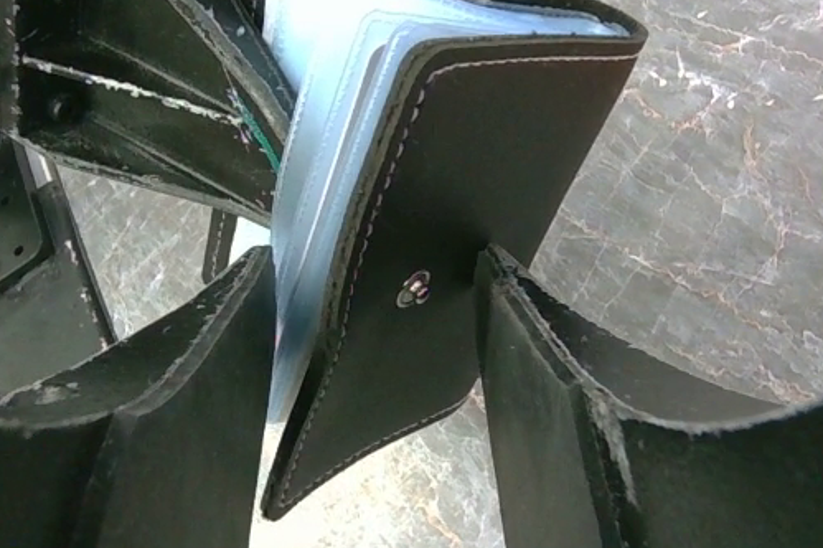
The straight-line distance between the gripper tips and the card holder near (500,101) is 5 cm.
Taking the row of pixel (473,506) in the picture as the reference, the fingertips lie above it.
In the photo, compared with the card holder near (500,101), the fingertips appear lower.
